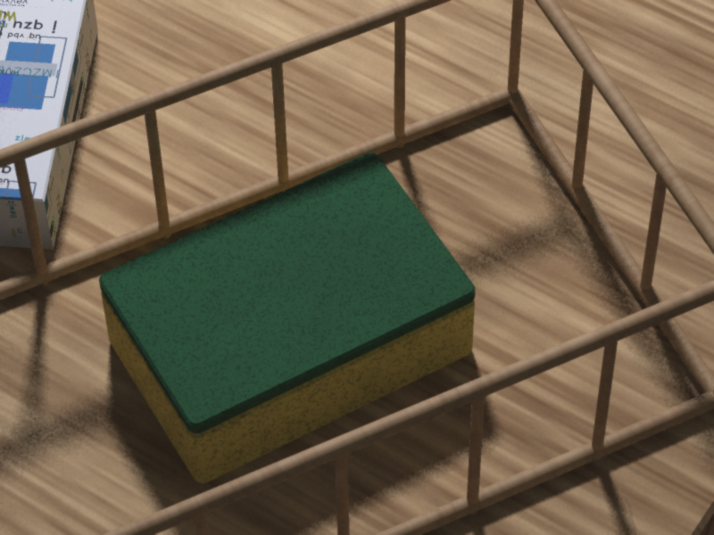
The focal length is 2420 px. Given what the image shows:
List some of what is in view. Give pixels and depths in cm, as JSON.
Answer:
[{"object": "sponge", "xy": [287, 315], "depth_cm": 81.8}]

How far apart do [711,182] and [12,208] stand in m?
0.258

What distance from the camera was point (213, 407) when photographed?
0.797 m

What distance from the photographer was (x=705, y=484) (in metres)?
0.823

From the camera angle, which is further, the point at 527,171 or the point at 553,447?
the point at 527,171

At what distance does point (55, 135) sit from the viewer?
81.4 centimetres

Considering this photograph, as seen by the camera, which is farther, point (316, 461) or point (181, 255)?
point (181, 255)

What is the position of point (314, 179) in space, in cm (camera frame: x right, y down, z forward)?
(-1.5, -3.1, 85.2)

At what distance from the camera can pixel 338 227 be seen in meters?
0.839

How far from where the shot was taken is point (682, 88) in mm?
925

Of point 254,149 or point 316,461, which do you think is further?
point 254,149

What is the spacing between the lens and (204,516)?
737mm

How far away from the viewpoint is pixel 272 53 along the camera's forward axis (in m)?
0.834

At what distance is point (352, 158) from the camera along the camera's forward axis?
0.899 meters

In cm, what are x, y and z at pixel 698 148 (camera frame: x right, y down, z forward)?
(12.8, -4.5, 90.8)

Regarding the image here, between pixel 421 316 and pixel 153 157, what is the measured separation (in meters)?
0.112

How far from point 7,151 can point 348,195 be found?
12.1 cm

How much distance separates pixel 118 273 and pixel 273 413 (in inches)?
2.89
